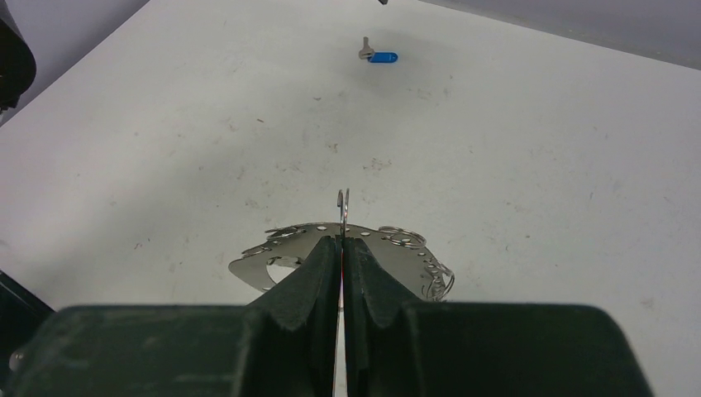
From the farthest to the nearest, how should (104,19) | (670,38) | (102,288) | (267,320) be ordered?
(104,19), (670,38), (102,288), (267,320)

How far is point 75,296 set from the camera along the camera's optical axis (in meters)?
0.428

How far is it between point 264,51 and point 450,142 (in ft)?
1.164

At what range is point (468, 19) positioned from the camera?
23.96 inches

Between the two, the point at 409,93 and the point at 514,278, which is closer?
the point at 514,278

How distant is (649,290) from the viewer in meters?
0.378

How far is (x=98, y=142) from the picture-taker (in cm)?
54.2

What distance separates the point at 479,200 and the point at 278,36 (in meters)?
0.442

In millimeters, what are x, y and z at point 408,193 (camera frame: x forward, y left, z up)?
(458, -77, 5)

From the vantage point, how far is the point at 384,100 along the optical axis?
53.6 cm

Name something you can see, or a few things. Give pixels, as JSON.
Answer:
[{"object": "silvery keyring", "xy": [274, 257]}]

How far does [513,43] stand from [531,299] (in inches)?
16.19

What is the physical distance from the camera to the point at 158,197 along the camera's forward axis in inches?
19.14

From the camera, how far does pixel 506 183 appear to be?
1.487 ft

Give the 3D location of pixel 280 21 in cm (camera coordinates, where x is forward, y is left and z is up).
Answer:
(64.8, 12.2, 32.1)

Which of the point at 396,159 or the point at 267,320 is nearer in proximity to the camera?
the point at 267,320

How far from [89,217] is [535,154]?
1.975ft

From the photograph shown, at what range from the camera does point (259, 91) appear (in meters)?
0.566
